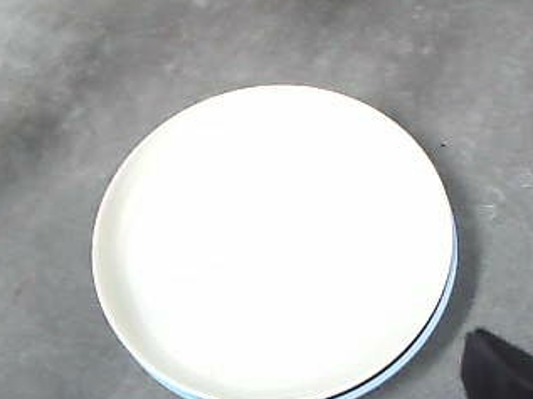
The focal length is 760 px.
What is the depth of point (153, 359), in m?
0.410
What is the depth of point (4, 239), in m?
0.514
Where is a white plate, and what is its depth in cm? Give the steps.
Pixel: (271, 244)
Edges: (96, 291), (453, 212)
Size in pixels = √((453 - 96)² + (291 - 212)²) = 366 px
Physical size ≈ 20.4 cm
Distance = focal length · physical size / size in pixels = 760 · 20.4 / 366 = 42.4 cm
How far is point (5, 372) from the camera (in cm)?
45.5
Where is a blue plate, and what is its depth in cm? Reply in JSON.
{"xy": [397, 367], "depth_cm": 38.2}
